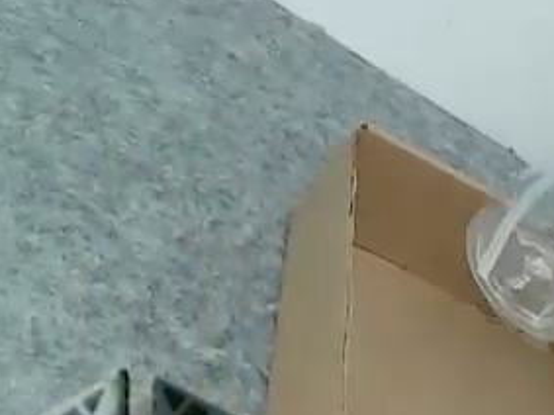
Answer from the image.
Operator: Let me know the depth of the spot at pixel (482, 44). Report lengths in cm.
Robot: I'd estimate 54.0cm.
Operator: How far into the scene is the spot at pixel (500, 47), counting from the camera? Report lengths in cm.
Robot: Roughly 53.9cm from the viewpoint.
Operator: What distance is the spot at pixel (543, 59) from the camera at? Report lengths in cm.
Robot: Maybe 54.3cm.
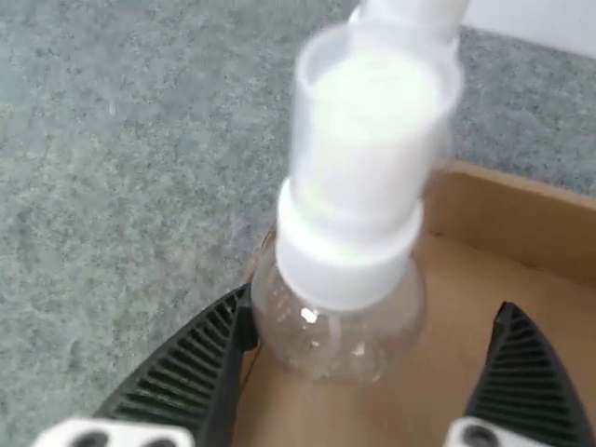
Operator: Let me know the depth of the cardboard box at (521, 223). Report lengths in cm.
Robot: I'd estimate 20.3cm.
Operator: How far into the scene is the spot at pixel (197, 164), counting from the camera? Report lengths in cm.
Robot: Roughly 27.7cm from the viewpoint.
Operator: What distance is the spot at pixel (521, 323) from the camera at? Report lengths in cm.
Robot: Maybe 10.5cm.
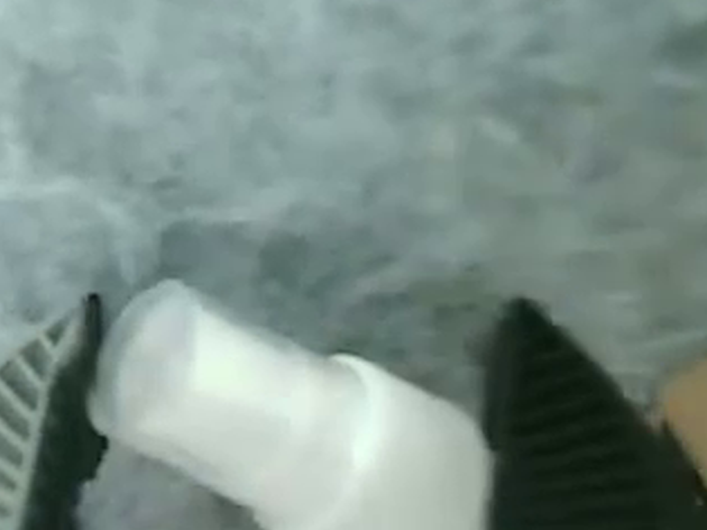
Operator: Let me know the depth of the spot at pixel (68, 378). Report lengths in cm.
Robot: I'd estimate 11.0cm.
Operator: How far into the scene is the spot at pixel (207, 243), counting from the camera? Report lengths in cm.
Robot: Roughly 12.5cm from the viewpoint.
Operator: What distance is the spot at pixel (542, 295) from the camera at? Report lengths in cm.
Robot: Maybe 13.0cm.
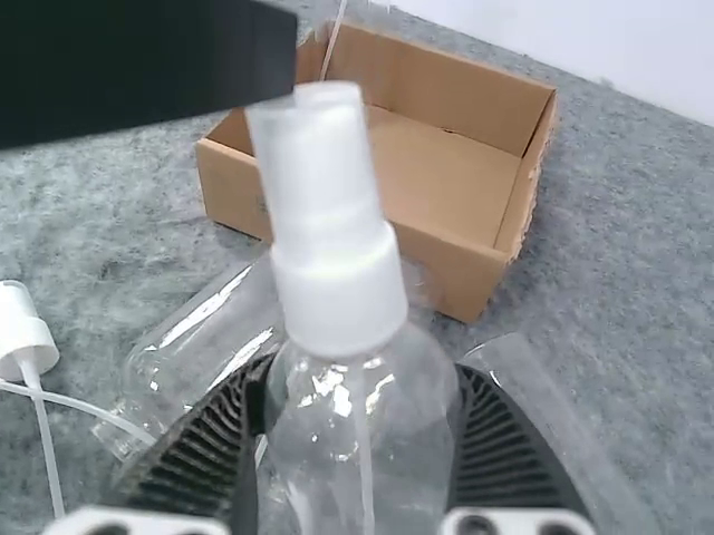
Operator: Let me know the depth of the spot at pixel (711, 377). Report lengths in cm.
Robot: I'd estimate 24.4cm.
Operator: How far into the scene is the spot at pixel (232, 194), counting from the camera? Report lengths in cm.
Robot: Roughly 26.0cm from the viewpoint.
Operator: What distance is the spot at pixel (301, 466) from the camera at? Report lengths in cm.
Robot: Maybe 10.6cm.
